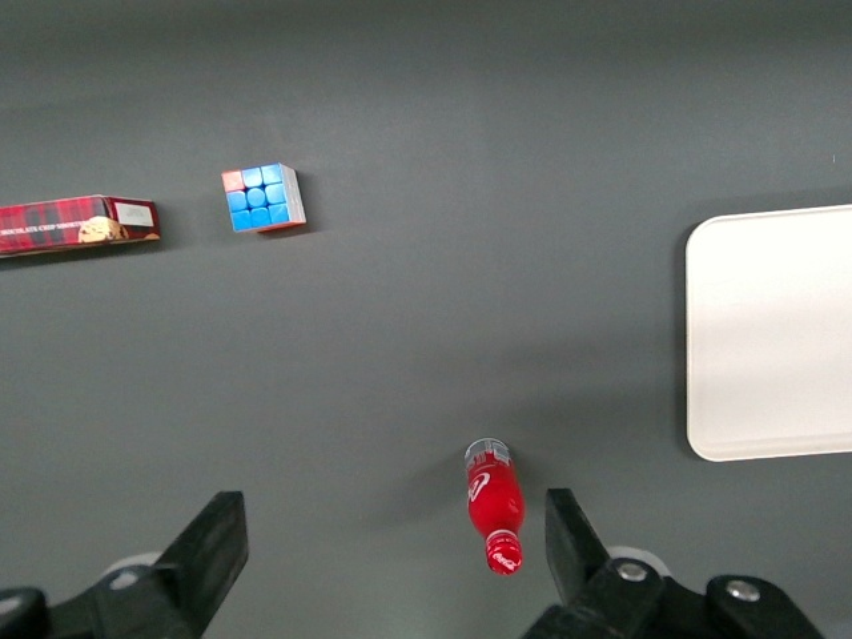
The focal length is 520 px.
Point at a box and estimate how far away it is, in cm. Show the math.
Position in the image: (75, 222)
Edges: (75, 199), (80, 246)
Size in pixels = sqrt((80 - 75)**2 + (246 - 199)**2) = 47 px
Real size ~ 4.2 cm
Distance from the camera = focal length * real size / size in pixels = 520 * 4.2 / 47 = 46.5 cm
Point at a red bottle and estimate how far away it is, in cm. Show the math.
Position in the image: (495, 499)
Edges: (469, 508), (524, 504)
Size in pixels = sqrt((524 - 469)**2 + (508 - 504)**2) = 55 px
Real size ~ 4.9 cm
Distance from the camera = focal length * real size / size in pixels = 520 * 4.9 / 55 = 46.3 cm
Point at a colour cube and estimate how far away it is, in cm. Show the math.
Position in the image: (264, 200)
Edges: (257, 167), (269, 230)
Size in pixels = sqrt((269 - 257)**2 + (230 - 167)**2) = 64 px
Real size ~ 5.8 cm
Distance from the camera = focal length * real size / size in pixels = 520 * 5.8 / 64 = 47.1 cm
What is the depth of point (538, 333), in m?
0.555
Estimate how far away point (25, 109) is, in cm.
52.6
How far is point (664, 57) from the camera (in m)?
0.506
